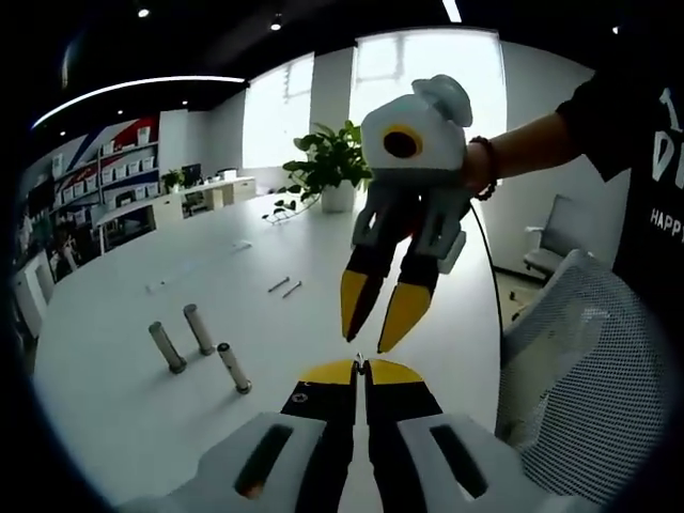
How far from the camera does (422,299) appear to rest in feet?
0.440

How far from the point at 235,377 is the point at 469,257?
53.7 centimetres

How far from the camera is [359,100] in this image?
221.5 cm

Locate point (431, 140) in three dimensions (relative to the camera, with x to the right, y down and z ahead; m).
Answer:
(0.047, -0.074, 0.122)

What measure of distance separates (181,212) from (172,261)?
7.855ft

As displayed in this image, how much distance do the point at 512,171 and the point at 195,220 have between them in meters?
1.041

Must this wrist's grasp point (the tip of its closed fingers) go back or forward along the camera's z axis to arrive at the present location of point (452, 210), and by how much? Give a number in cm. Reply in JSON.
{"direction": "forward", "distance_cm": 3.3}

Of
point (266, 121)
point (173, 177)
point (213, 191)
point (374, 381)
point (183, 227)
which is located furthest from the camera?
point (266, 121)

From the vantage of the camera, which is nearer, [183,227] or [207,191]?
[183,227]

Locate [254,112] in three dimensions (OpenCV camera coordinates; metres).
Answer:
(-1.810, -2.630, 3.116)

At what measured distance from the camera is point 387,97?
6.745 feet

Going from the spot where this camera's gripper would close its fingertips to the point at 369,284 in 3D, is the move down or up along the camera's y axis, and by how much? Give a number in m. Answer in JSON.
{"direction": "up", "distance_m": 0.042}

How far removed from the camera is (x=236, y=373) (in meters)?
0.170

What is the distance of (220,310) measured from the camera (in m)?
0.296

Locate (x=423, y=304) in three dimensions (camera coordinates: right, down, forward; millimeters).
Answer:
(42, 27, 134)

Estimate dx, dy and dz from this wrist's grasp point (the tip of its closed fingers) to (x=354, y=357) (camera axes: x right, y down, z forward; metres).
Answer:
(-0.006, 0.052, 0.126)

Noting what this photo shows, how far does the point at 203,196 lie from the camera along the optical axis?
123.39 inches

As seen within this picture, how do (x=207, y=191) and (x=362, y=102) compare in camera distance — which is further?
(x=207, y=191)

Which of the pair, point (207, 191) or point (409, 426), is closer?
point (409, 426)

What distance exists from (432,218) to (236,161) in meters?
4.684

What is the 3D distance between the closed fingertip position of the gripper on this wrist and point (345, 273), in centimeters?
6.8

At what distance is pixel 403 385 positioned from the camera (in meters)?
0.080

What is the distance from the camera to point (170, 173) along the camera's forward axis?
2.108 m

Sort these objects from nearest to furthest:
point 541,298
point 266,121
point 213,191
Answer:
point 541,298 → point 213,191 → point 266,121

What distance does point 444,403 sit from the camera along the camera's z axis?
180 mm

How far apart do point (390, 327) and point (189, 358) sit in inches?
9.84

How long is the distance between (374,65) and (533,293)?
3.048 metres
